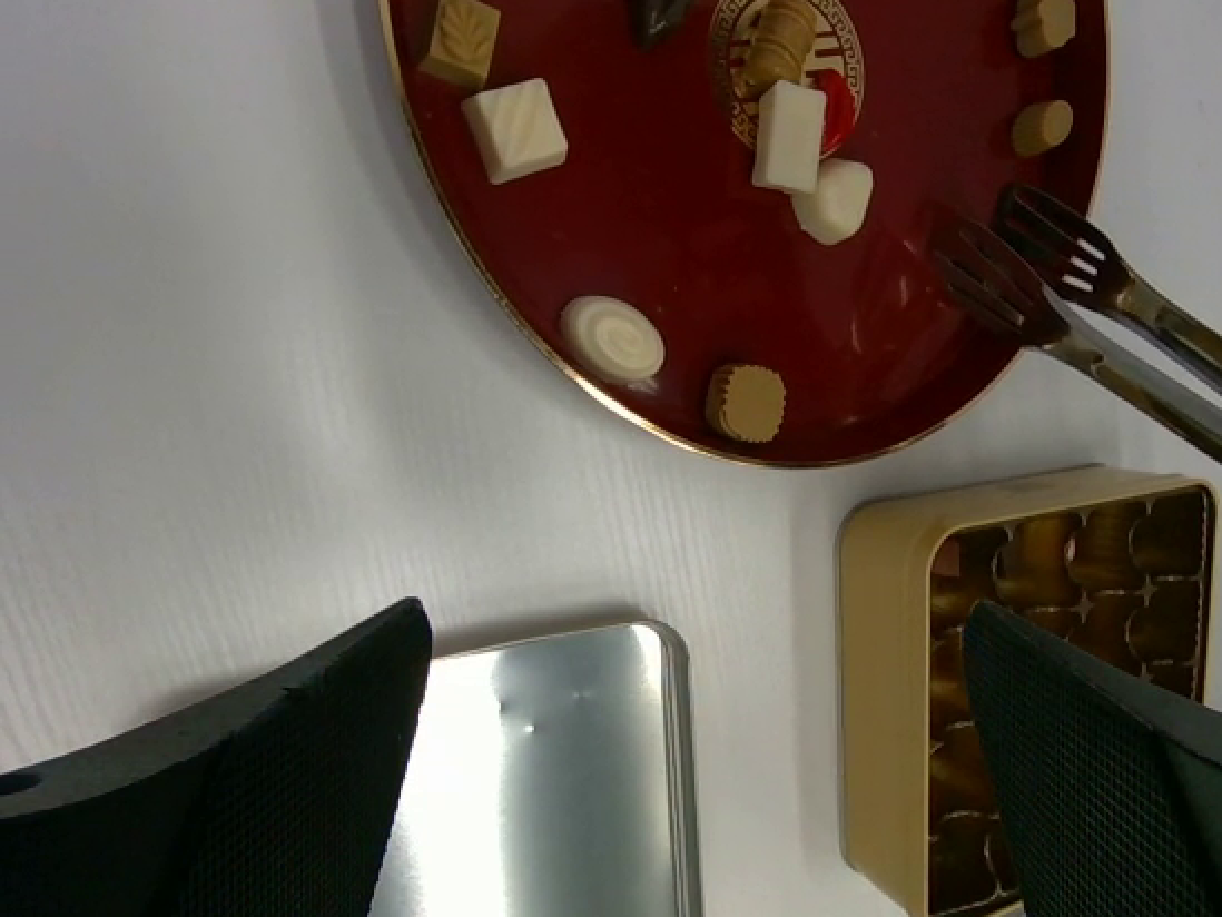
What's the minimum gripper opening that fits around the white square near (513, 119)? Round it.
1 inch.

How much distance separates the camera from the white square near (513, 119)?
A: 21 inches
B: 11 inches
B

